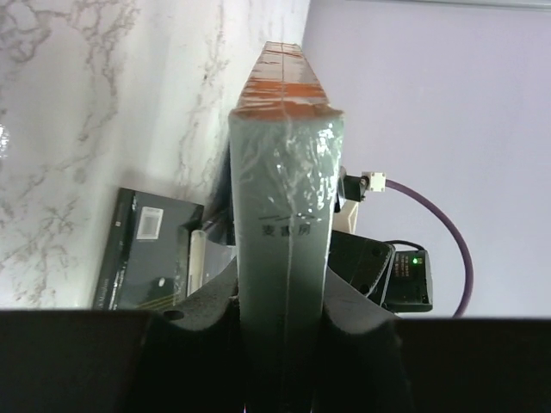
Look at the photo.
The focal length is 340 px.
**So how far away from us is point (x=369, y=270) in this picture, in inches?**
About 10.7 inches from the camera.

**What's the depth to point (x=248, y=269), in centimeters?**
It's about 7.2 centimeters away.

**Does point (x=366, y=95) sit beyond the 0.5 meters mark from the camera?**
yes

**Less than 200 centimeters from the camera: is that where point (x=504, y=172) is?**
yes

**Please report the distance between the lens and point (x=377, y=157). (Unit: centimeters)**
It's 82.7 centimeters away.

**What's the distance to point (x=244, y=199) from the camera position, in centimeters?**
6.5 centimeters.

